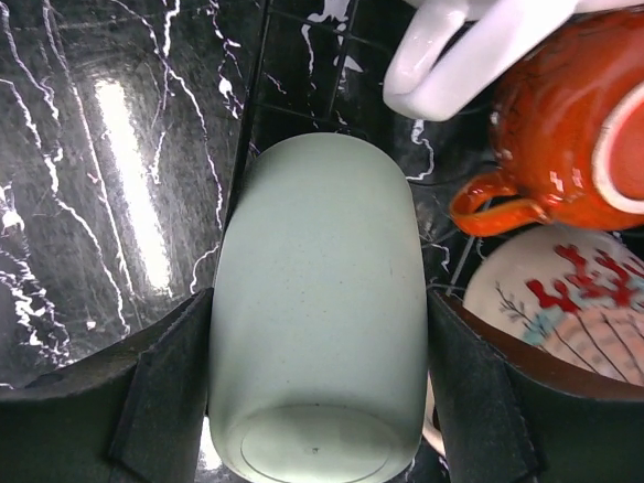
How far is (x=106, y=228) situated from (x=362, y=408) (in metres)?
0.184

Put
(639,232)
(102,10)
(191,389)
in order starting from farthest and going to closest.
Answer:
(639,232), (102,10), (191,389)

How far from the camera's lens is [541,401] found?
67 mm

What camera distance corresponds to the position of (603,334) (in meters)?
0.162

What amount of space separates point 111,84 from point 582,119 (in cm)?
19.3

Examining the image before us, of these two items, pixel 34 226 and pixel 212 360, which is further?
pixel 34 226

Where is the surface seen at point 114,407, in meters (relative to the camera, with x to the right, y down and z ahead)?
(-0.036, 0.029, 0.074)

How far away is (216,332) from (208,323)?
11mm

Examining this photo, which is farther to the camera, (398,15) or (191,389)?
(398,15)

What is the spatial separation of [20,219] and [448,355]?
0.727 ft

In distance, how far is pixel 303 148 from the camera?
0.490 feet

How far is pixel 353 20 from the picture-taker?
0.633 ft

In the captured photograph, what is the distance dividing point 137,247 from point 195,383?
0.456ft

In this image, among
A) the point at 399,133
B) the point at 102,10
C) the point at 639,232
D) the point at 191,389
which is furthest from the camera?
the point at 639,232

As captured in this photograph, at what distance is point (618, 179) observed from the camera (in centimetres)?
14.8

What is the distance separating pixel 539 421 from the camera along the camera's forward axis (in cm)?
6.7

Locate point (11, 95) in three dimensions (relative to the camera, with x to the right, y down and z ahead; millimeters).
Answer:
(-140, -66, 194)

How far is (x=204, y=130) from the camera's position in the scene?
0.210m

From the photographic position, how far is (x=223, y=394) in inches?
4.26

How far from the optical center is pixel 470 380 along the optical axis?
0.099m

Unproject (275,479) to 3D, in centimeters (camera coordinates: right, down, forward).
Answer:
(-1.3, 6.6, 11.9)

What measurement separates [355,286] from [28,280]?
21.3 cm

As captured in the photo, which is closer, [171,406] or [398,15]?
[171,406]
